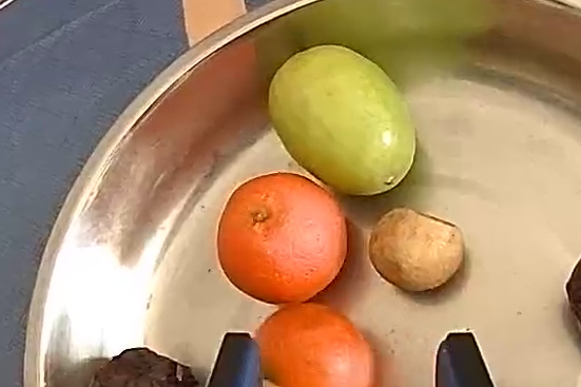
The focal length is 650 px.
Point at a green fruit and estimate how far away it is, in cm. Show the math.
Position in the image: (336, 112)
Endpoints: (280, 68), (407, 170)
Span in pixels = sqrt((407 - 280)^2 + (170 - 68)^2) = 163 px
Actual span ≈ 4.9 cm
Depth = focal length * actual span / span in pixels = 650 * 4.9 / 163 = 19.5 cm
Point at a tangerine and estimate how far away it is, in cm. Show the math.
Position in the image: (284, 226)
Endpoints: (217, 237), (346, 237)
Span in pixels = 346 - 217 = 129 px
Actual span ≈ 3.8 cm
Depth = focal length * actual span / span in pixels = 650 * 3.8 / 129 = 19.1 cm
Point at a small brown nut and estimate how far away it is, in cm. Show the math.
Position in the image: (412, 250)
Endpoints: (370, 237), (459, 267)
Span in pixels = sqrt((459 - 370)^2 + (267 - 237)^2) = 94 px
Actual span ≈ 2.7 cm
Depth = focal length * actual span / span in pixels = 650 * 2.7 / 94 = 18.7 cm
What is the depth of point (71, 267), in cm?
20.1
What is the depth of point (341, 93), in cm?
18.6
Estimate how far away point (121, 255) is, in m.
0.212
